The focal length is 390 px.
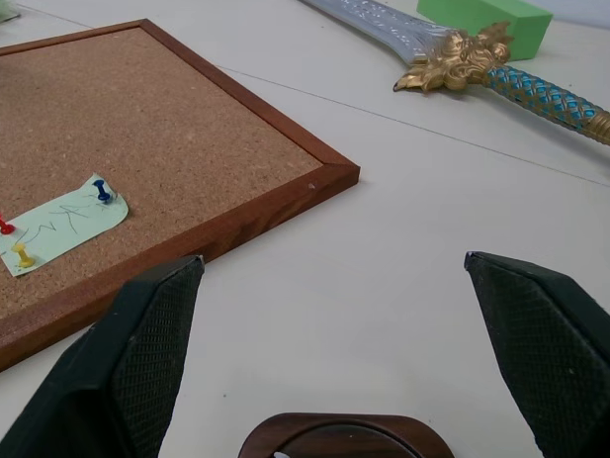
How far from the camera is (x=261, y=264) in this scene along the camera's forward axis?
237 millimetres

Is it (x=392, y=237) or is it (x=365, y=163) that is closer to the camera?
(x=392, y=237)

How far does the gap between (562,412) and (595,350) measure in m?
0.015

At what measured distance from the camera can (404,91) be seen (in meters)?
0.392

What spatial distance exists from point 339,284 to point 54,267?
0.162 meters

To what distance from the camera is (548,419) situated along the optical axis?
7.2cm

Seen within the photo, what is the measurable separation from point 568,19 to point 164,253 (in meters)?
0.651

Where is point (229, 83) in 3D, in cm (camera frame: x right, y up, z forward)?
(-7.2, 13.9, 36.7)

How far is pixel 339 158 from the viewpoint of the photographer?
0.292 metres

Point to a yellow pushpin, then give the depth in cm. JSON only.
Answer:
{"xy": [22, 255], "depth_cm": 21.0}

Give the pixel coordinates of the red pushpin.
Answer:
(0, 225)

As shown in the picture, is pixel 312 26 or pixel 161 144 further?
pixel 312 26

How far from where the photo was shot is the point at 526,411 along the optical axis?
78mm

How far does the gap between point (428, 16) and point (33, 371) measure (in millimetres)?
602

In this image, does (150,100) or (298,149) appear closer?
(298,149)

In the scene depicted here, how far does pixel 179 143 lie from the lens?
0.981 feet

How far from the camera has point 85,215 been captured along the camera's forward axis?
0.240 metres

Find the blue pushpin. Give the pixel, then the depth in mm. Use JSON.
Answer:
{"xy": [102, 190], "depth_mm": 244}

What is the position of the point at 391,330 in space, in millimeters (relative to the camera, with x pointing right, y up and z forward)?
(46, -55, 209)

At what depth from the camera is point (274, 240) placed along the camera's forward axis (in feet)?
0.823
